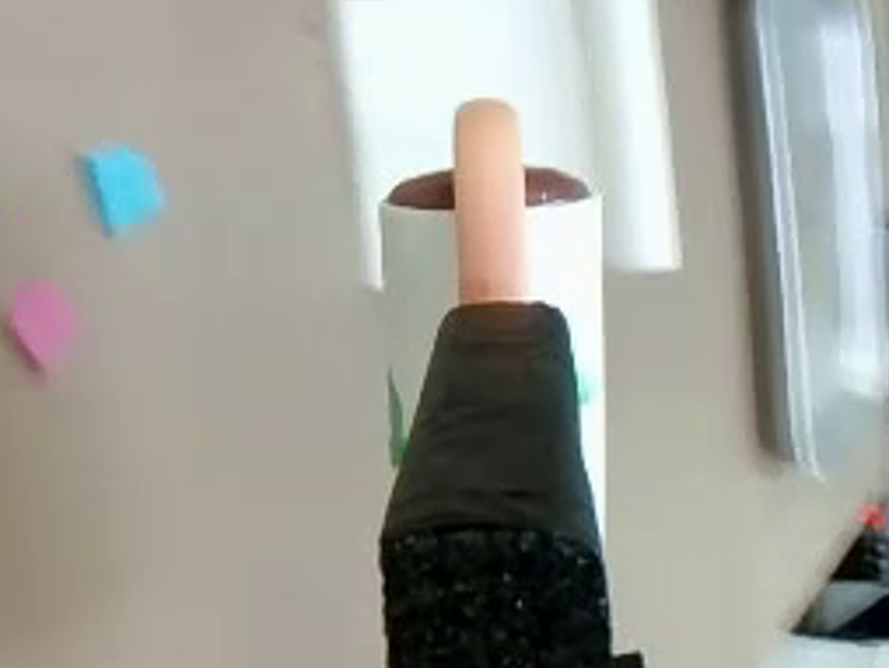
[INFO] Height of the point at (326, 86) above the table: 0.0 cm
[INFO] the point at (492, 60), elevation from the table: 4.2 cm
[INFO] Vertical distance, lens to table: 25.4 cm
